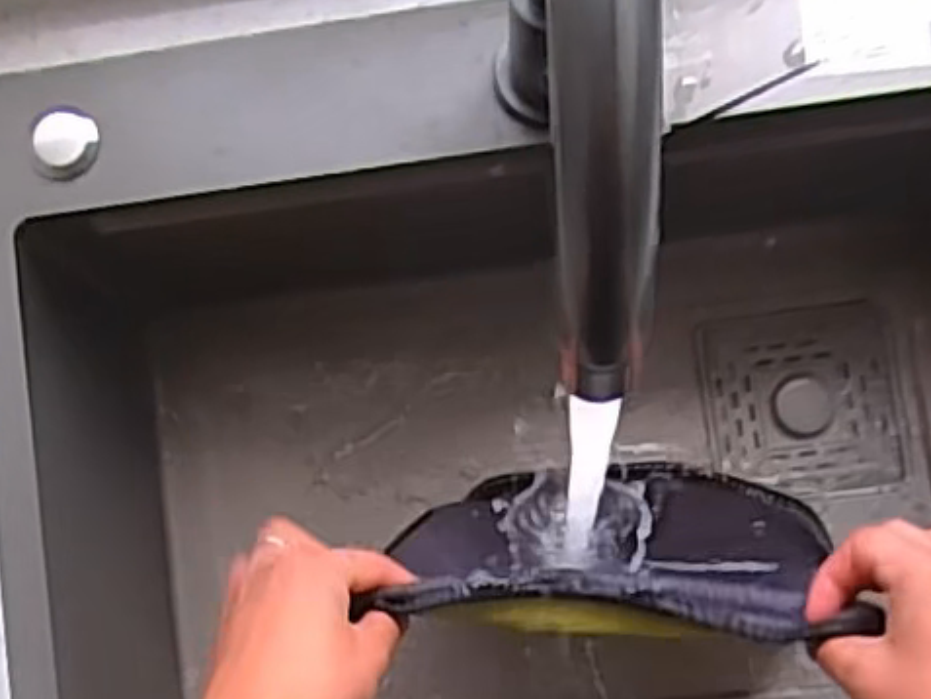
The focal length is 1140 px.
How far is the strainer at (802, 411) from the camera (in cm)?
75.3
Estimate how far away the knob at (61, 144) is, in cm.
56.9
